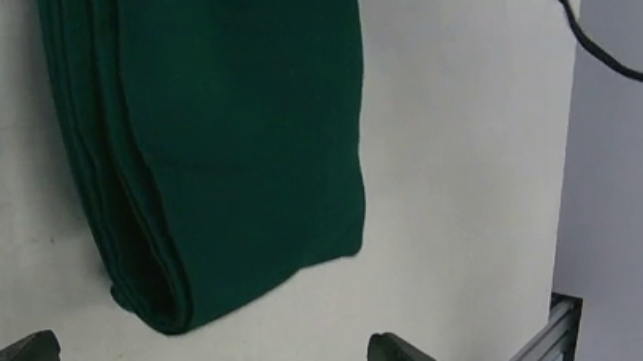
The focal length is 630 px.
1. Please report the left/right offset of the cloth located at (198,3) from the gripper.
Left by 1 centimeter.
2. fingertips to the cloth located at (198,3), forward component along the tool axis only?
15 centimeters.
